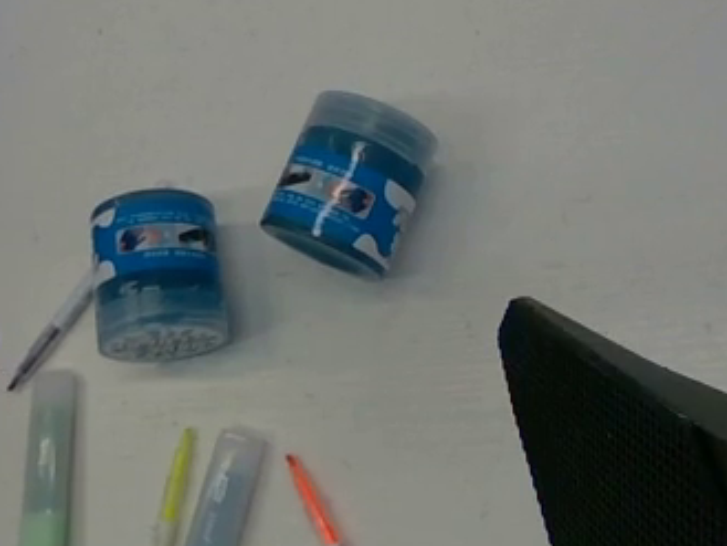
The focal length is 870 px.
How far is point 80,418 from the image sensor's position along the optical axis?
0.458 m

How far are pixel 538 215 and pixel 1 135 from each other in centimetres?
33.1

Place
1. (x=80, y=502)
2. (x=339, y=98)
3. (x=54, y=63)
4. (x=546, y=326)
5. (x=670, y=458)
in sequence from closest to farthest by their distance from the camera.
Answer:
(x=670, y=458) < (x=546, y=326) < (x=339, y=98) < (x=80, y=502) < (x=54, y=63)

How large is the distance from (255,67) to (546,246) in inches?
7.54

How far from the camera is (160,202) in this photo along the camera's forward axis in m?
0.412

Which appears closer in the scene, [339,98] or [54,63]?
[339,98]

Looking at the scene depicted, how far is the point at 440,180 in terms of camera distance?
44.2 centimetres

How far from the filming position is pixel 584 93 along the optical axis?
0.435m

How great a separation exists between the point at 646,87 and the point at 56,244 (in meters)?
0.328

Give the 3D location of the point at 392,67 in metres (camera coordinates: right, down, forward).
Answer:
(0.015, -0.111, 0.465)

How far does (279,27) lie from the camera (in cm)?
49.0

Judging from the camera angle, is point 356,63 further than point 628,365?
Yes

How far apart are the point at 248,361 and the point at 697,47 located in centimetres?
26.6

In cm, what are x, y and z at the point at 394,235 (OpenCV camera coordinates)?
(1.3, -1.8, 40.1)

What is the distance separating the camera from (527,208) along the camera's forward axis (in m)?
0.428

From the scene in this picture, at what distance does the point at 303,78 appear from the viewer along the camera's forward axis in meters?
0.477

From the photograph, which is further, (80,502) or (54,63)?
(54,63)

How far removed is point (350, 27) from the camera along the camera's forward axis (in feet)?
1.568

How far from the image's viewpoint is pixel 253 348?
1.457 feet

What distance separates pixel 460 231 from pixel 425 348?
0.060m

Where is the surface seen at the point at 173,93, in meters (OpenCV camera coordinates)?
(-0.112, -0.105, 0.497)

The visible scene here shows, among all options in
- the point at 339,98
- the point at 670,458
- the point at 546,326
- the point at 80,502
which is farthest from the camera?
the point at 80,502

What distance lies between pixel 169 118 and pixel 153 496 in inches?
8.25
